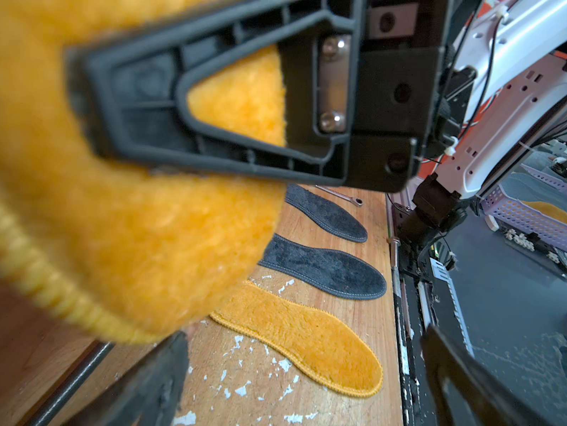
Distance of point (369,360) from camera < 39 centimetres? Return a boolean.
True
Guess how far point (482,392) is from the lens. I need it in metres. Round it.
0.06 metres.
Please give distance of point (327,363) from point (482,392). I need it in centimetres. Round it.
26 centimetres.
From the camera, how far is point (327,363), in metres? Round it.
0.29 metres.
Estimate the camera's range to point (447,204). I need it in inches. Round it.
16 inches.
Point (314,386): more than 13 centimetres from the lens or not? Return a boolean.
True
